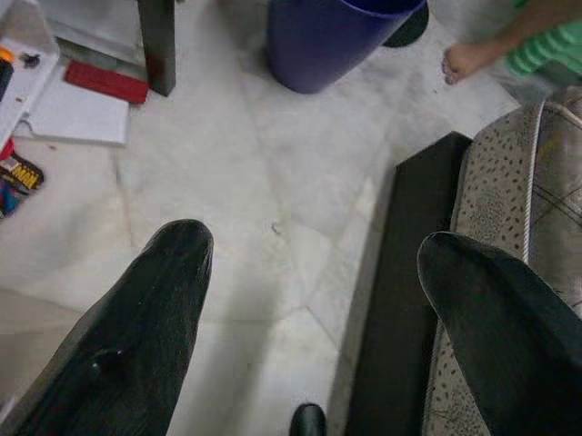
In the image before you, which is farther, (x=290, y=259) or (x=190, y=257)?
(x=290, y=259)

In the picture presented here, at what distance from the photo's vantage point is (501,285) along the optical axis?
71 millimetres

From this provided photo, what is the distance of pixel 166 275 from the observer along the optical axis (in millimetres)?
71

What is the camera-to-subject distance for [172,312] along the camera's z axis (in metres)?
0.07

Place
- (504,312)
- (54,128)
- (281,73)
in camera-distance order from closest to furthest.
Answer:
1. (504,312)
2. (54,128)
3. (281,73)

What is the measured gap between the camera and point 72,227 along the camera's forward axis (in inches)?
25.13

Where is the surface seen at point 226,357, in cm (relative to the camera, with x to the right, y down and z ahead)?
(-12.0, 25.7, 67.5)

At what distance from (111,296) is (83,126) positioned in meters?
0.70

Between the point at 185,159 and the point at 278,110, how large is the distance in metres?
0.24

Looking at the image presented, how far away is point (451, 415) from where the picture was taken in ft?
1.65

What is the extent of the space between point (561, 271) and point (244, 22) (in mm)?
804

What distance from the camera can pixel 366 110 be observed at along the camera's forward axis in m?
0.91

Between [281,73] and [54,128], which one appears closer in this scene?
[54,128]

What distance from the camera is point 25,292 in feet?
1.95

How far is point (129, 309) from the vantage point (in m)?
0.06

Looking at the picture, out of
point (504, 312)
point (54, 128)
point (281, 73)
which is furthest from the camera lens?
point (281, 73)

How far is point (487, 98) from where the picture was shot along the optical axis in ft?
3.46

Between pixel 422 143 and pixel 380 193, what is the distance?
19.3cm

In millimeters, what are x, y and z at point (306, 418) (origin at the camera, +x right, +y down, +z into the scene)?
(24, 378, 690)

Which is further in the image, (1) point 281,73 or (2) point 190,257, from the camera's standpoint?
(1) point 281,73

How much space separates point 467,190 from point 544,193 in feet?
0.50

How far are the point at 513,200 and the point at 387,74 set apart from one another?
0.54 m

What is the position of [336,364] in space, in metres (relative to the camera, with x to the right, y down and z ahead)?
(0.088, 0.298, 0.742)
